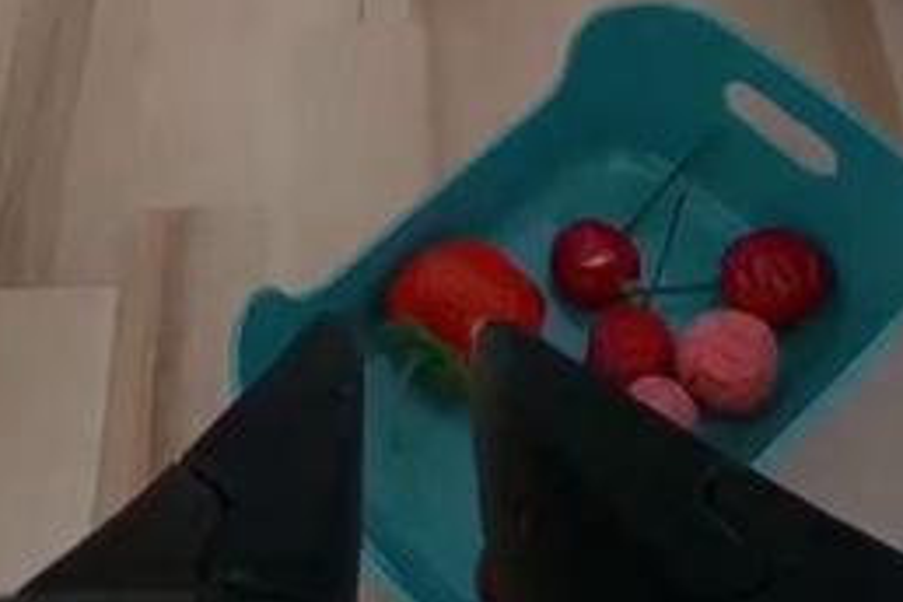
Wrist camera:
Q1. If the strawberry at pixel 771,260 gets towed away from the middle of the image, which side goes first, left or right?
A1. right

Q2. If this picture were rotated 90 degrees counterclockwise, which of the strawberry at pixel 771,260 or the teal tupperware at pixel 663,78 would be further left?
A2. the teal tupperware

Q3. Reading the image from its top edge downward, does the strawberry at pixel 771,260 come after the teal tupperware at pixel 663,78?
A3. yes

